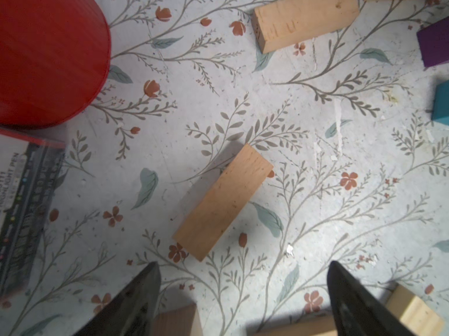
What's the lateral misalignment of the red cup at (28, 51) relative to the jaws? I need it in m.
0.099 metres left
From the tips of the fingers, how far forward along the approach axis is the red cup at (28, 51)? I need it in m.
0.044 metres
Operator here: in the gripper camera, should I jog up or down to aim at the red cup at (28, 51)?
up
